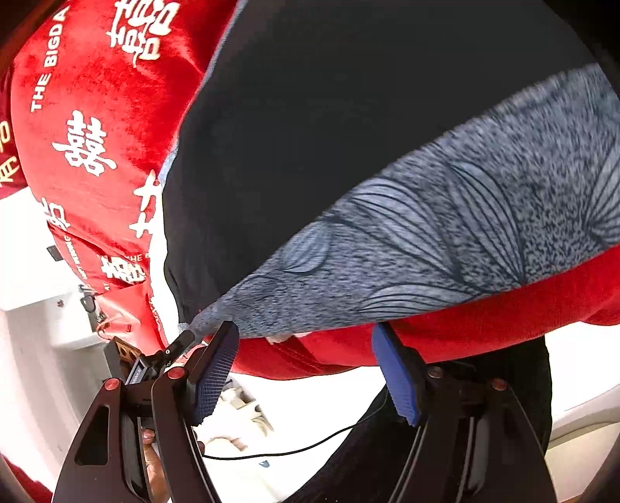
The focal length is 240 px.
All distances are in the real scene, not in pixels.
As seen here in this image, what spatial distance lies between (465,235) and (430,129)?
3.9 cm

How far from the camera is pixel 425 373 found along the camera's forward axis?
0.074 metres

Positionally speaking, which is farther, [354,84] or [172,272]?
[172,272]

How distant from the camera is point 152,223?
2.427 ft

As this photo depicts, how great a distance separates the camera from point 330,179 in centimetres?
10.0

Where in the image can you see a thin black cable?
(310,447)

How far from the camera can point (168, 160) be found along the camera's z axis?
1.256ft

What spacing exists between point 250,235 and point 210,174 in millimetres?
73

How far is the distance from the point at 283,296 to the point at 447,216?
11.3 centimetres

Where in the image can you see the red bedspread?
[89,77]

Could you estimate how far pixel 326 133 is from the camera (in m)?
0.093

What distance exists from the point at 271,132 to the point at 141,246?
3.295 feet

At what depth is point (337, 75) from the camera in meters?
0.080

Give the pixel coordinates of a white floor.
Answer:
(310, 406)

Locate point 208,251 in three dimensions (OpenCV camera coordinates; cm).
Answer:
(-9.3, -1.0, 21.7)

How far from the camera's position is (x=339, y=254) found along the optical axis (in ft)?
0.365

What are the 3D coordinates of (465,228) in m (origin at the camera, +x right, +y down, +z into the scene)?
(0.055, -0.012, 0.067)

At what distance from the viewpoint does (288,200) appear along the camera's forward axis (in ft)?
0.400

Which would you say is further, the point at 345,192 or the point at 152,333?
the point at 152,333

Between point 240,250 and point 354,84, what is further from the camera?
point 240,250
